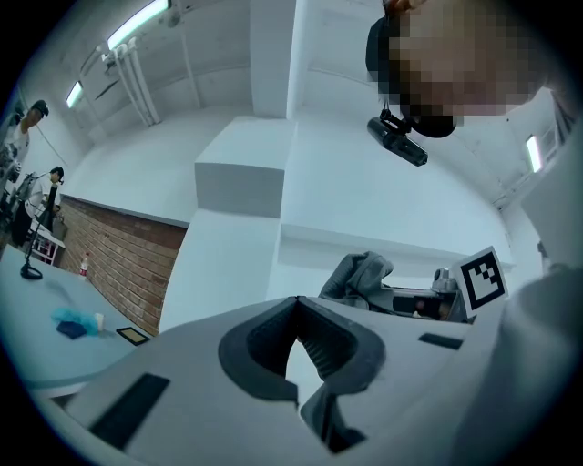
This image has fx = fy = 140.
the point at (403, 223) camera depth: 0.637 m
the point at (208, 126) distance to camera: 1.011 m
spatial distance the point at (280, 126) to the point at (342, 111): 1.251 m
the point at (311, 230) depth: 0.611 m
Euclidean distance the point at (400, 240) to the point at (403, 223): 0.120 m
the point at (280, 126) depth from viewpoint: 0.638 m
